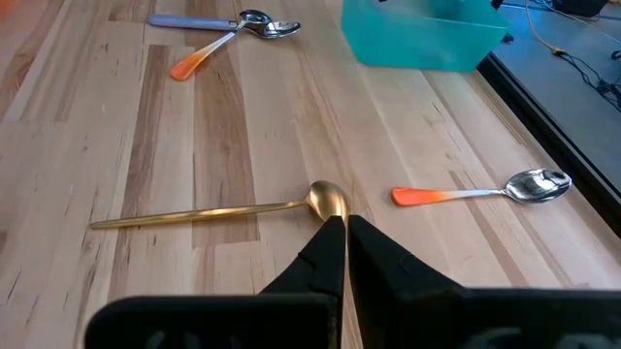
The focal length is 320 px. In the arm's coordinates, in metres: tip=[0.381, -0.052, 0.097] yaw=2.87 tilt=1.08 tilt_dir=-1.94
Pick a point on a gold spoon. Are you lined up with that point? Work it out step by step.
Gold spoon: at (326, 200)
Where the gripper would land if lowered vertically: (300, 319)
Offset right in the image ≈ 0.014 m
Offset up in the image ≈ 0.083 m
Image right, in the arm's axes = (cos(yaw), sin(yaw)) = (cos(2.87), sin(2.87)) = (-0.963, 0.268)
Image up, in the arm's axes = (-sin(yaw), cos(yaw)) = (-0.268, -0.963)
Move = offset right × image right + offset up × image up = 0.014 × (-0.963, 0.268) + 0.083 × (-0.268, -0.963) = (-0.036, -0.076) m
Target = tip + move = (0.381, -0.052) + (-0.036, -0.076) = (0.345, -0.128) m
Distance to move = √((-0.036)² + (-0.076)²) = 0.084 m
Lined up (within 0.02 m)? 0.084 ≥ 0.02, so no
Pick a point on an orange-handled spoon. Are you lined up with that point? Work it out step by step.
Orange-handled spoon: at (181, 71)
Where the gripper would land if lowered vertically: (300, 319)
Offset right in the image ≈ -0.126 m
Offset up in the image ≈ 0.212 m
Image right, in the arm's axes = (cos(yaw), sin(yaw)) = (cos(2.87), sin(2.87)) = (-0.963, 0.268)
Image up, in the arm's axes = (-sin(yaw), cos(yaw)) = (-0.268, -0.963)
Move = offset right × image right + offset up × image up = -0.126 × (-0.963, 0.268) + 0.212 × (-0.268, -0.963) = (0.065, -0.238) m
Target = tip + move = (0.381, -0.052) + (0.065, -0.238) = (0.446, -0.290) m
Distance to move = √(0.065² + (-0.238)²) = 0.247 m
Lined up (within 0.02 m)? 0.247 ≥ 0.02, so no
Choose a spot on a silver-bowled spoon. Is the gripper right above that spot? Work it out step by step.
Silver-bowled spoon: at (536, 185)
Where the gripper would land if lowered vertically: (300, 319)
Offset right in the image ≈ 0.206 m
Offset up in the image ≈ 0.120 m
Image right, in the arm's axes = (cos(yaw), sin(yaw)) = (cos(2.87), sin(2.87)) = (-0.963, 0.268)
Image up, in the arm's axes = (-sin(yaw), cos(yaw)) = (-0.268, -0.963)
Move = offset right × image right + offset up × image up = 0.206 × (-0.963, 0.268) + 0.120 × (-0.268, -0.963) = (-0.231, -0.060) m
Target = tip + move = (0.381, -0.052) + (-0.231, -0.060) = (0.150, -0.112) m
Distance to move = √((-0.231)² + (-0.060)²) = 0.239 m
Lined up (within 0.02 m)? 0.239 ≥ 0.02, so no
